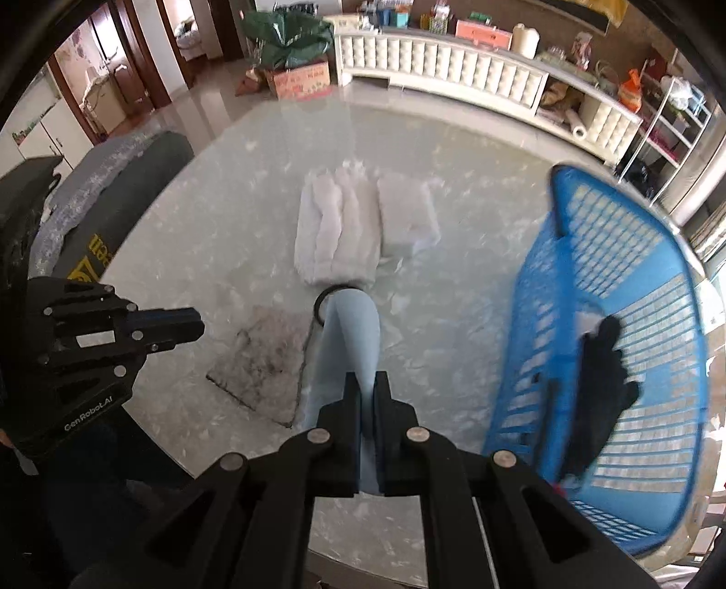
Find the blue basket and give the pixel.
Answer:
(637, 363)

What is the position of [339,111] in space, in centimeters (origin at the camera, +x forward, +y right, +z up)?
(42.2, -4.1, 32.7)

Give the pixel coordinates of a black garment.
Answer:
(601, 385)

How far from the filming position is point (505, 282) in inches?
10.21

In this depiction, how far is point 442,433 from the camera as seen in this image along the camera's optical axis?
198 millimetres

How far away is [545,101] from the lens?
3.528 ft

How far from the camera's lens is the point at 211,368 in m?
0.228

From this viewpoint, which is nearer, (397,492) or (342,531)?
(397,492)

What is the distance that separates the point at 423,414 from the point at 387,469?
0.155 m

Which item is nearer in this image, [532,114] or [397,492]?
[397,492]

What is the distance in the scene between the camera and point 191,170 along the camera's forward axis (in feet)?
1.217

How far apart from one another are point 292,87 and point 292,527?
171.3 cm

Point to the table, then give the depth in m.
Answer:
(454, 316), 0.245 m

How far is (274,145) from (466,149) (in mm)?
292

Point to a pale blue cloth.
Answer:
(352, 335)

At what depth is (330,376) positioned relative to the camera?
0.370 feet

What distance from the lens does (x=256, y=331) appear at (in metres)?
0.244

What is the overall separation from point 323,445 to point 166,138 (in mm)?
824

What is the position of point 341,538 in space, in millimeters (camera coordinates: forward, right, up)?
(160, -17, -194)

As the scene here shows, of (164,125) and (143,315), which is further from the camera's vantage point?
(164,125)

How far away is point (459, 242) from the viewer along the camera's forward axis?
11.10 inches
